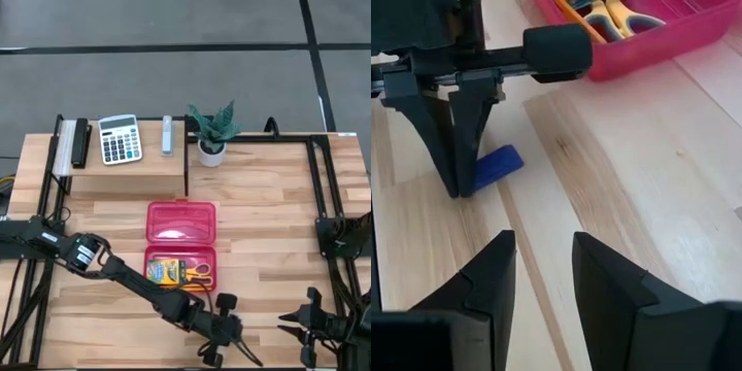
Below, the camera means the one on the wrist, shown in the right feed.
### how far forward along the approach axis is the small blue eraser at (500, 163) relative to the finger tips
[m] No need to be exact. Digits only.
0.15

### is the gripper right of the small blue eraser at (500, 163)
yes

